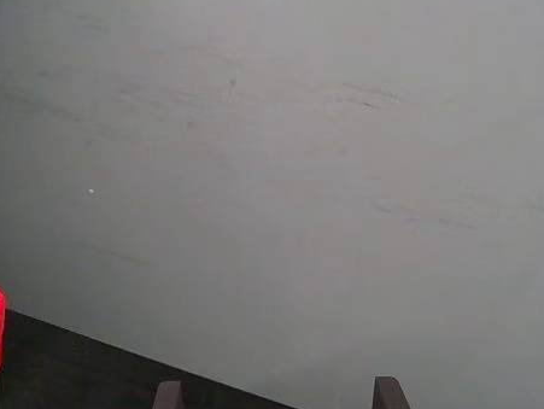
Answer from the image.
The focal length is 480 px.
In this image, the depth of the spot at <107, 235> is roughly 724 millimeters.
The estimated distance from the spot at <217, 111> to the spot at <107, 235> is 260 millimeters.
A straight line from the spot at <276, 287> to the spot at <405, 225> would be 205 millimeters long.
